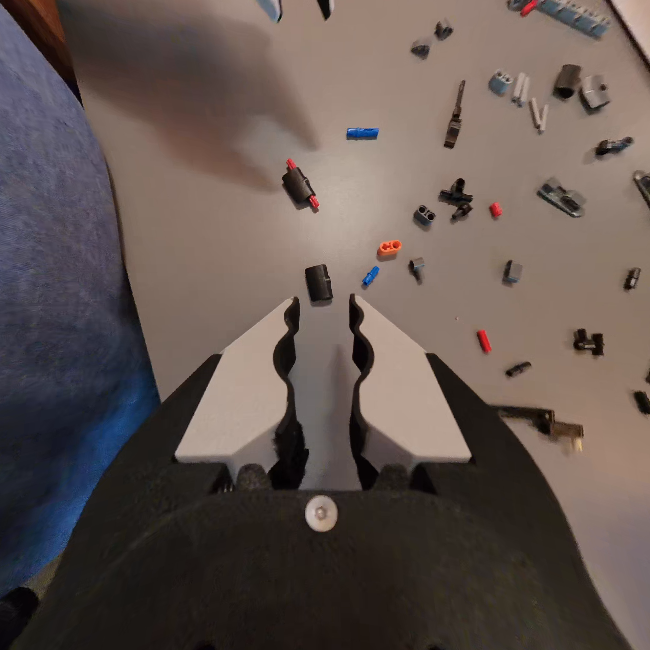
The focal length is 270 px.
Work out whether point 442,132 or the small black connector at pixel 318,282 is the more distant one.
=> point 442,132
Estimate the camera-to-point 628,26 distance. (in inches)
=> 9.1 inches
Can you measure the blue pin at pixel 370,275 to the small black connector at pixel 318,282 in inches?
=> 1.5 inches
